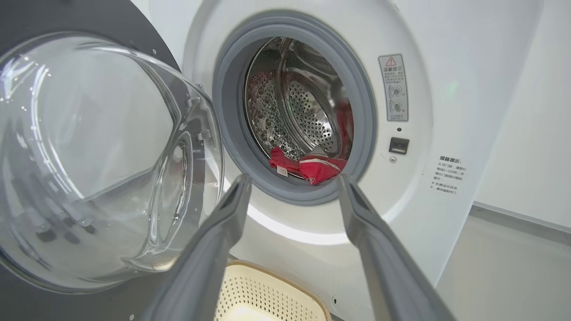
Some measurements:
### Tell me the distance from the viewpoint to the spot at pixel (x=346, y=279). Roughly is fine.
about 0.42 meters

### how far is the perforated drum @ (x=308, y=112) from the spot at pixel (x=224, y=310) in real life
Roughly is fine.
about 0.62 meters

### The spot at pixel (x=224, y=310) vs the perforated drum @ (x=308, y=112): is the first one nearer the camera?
yes

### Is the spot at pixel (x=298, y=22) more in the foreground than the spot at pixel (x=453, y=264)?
yes

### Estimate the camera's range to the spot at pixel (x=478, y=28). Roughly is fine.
about 0.19 meters

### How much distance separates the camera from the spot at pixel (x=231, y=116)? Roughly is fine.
about 0.47 meters

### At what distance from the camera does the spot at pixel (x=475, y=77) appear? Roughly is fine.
about 0.20 meters

